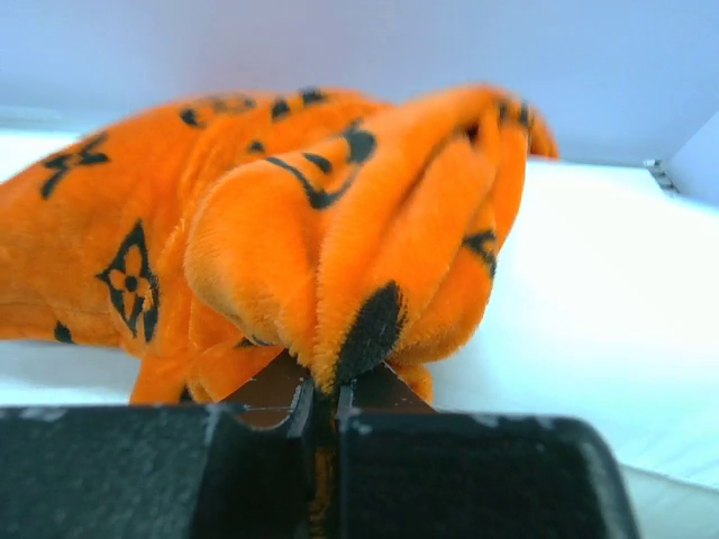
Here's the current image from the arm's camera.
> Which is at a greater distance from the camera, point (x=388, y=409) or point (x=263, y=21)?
point (x=263, y=21)
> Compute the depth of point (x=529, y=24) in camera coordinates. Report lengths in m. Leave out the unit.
0.545
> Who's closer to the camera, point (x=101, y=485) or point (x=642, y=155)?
point (x=101, y=485)
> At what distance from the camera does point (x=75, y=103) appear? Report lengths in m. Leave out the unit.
0.557
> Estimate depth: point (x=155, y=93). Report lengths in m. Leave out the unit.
0.561
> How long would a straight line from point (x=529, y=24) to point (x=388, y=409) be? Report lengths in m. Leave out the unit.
0.615
